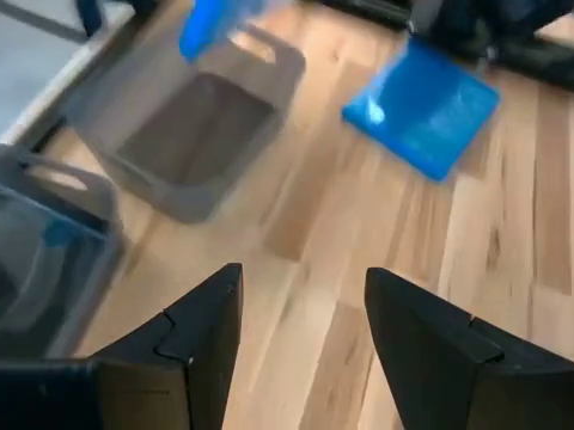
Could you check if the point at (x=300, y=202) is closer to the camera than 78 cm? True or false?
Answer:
true
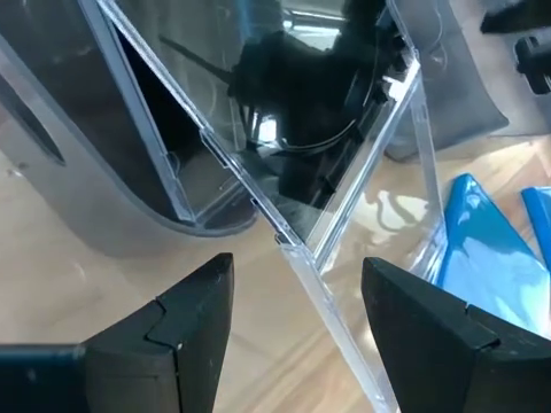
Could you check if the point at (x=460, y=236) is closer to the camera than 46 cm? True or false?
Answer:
true
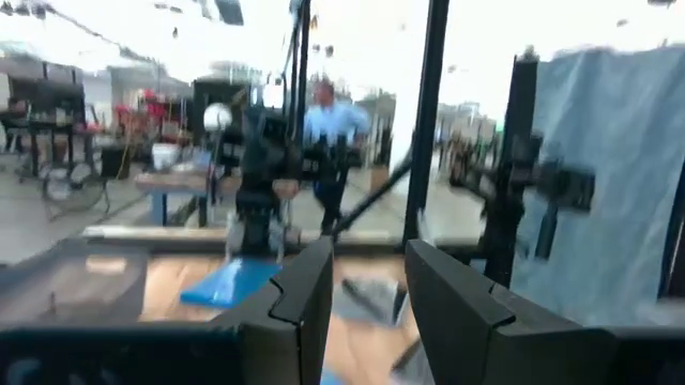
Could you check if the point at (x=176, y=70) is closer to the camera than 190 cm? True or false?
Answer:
false
